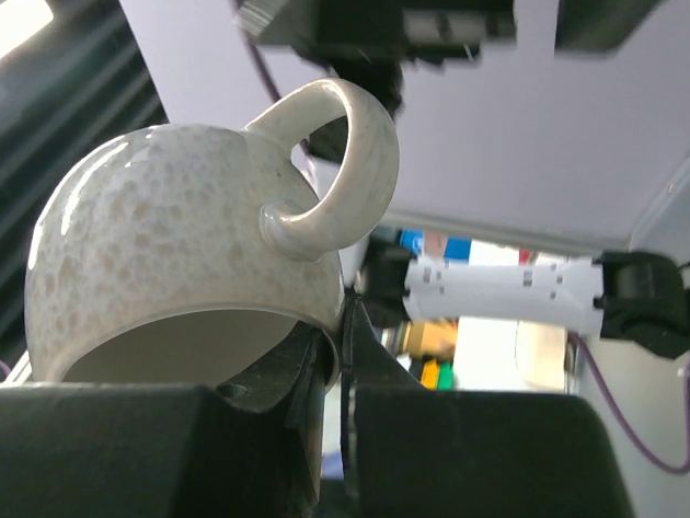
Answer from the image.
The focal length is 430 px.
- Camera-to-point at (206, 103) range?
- Somewhere near 29.8 inches.
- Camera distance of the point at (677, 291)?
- Close to 14.9 inches.
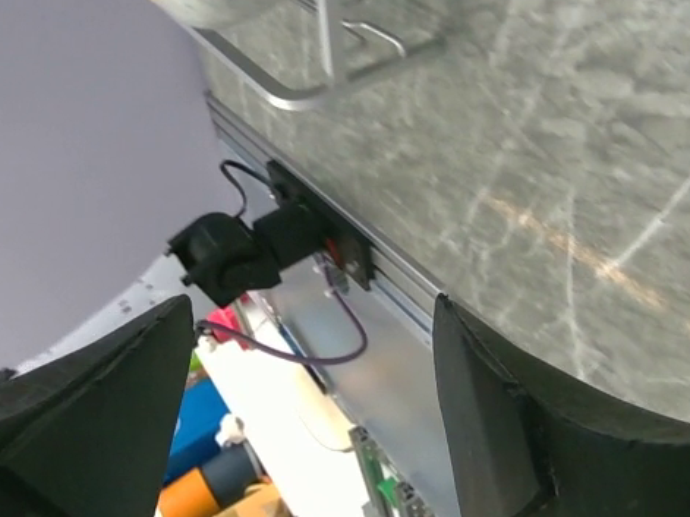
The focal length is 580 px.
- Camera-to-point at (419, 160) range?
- Somewhere near 15.3 inches.
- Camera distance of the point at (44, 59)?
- Close to 25.7 inches.
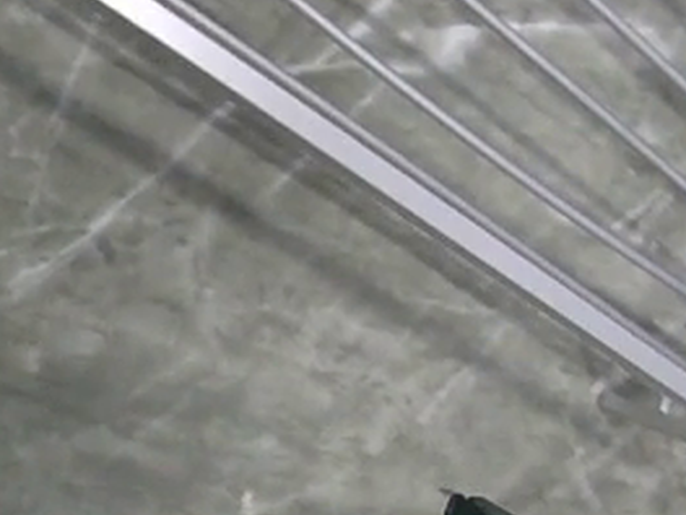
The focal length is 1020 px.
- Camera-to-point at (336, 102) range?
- Somewhere near 13.3 inches.
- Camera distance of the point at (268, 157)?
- Close to 13.0 inches.
